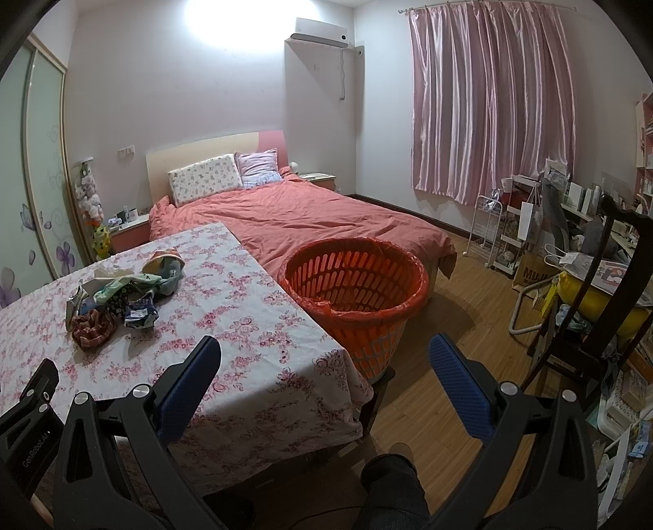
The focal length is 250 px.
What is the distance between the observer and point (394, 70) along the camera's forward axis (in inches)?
87.29

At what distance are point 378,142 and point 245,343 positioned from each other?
3113 millimetres

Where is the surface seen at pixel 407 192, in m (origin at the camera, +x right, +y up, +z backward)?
(0.954, 0.864, -2.778)

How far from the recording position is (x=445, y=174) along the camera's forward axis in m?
2.252

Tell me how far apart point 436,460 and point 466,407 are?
941 mm

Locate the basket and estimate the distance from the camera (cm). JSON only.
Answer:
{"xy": [355, 285], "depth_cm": 61.2}

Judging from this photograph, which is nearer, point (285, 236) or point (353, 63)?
point (285, 236)

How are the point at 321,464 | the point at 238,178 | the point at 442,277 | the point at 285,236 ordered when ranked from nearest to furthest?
1. the point at 321,464
2. the point at 285,236
3. the point at 442,277
4. the point at 238,178

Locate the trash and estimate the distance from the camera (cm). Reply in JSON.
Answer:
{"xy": [123, 298], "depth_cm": 30.6}

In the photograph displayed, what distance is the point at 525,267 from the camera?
1.405 m

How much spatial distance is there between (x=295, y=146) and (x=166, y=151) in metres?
1.425

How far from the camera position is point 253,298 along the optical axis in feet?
1.226

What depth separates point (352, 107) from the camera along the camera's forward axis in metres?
2.829

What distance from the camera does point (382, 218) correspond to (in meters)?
1.395

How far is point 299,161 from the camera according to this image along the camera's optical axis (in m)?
2.745

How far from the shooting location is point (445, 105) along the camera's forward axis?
190.4 centimetres

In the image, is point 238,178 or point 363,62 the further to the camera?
point 363,62

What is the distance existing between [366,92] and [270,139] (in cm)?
144.7

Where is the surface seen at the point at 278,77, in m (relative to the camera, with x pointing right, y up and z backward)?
(-0.521, 2.055, -2.151)
